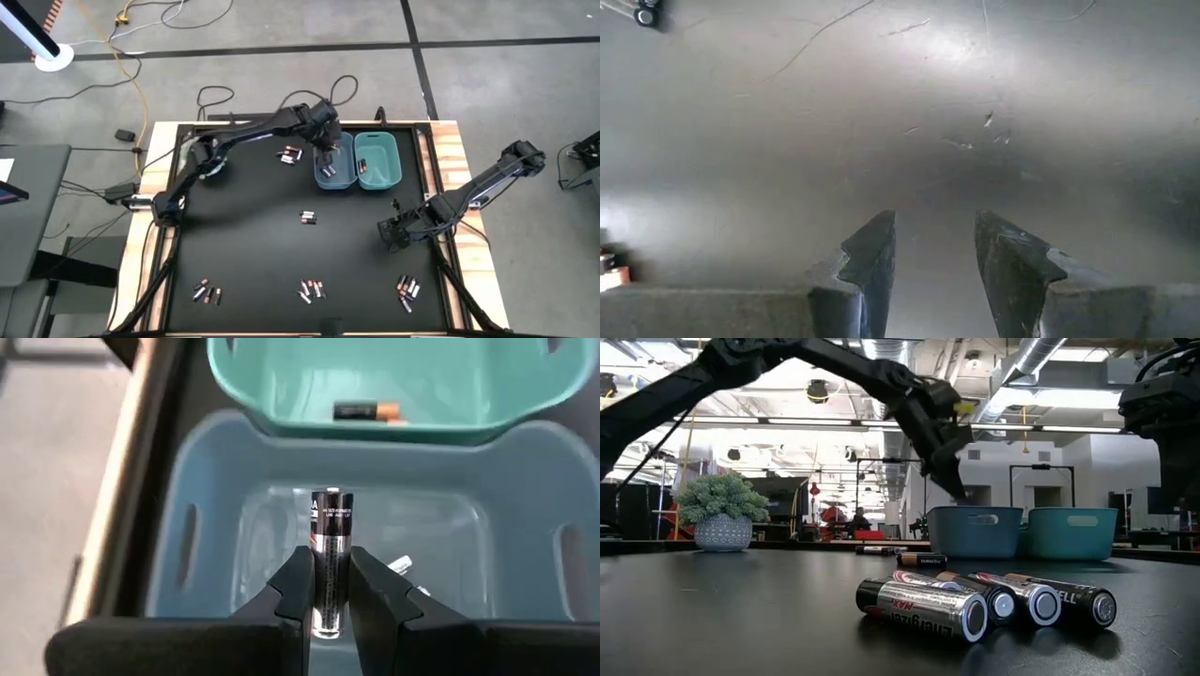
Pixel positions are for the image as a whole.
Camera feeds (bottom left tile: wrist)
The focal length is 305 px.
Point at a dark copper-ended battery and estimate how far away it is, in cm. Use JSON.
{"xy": [367, 411], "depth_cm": 23.4}
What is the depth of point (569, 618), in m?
0.147
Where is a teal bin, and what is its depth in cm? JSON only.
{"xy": [281, 403], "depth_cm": 24.8}
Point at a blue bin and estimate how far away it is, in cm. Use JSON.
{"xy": [197, 530], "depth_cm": 16.9}
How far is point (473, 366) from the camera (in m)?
0.243
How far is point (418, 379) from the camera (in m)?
0.247
